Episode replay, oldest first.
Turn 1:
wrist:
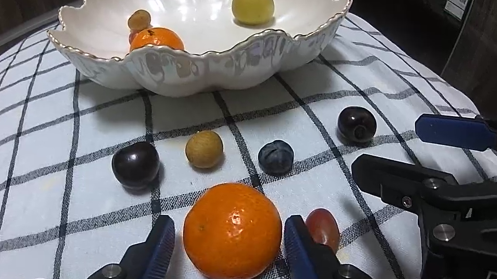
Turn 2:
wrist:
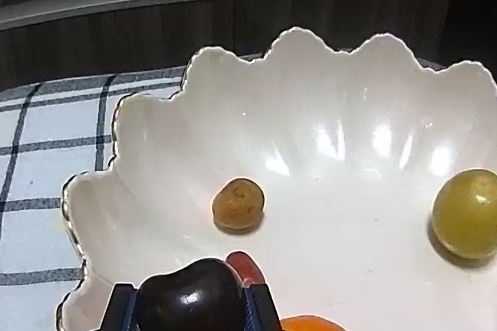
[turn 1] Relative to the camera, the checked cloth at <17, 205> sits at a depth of 14.1 cm.
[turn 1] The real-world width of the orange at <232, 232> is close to 4.2 cm.
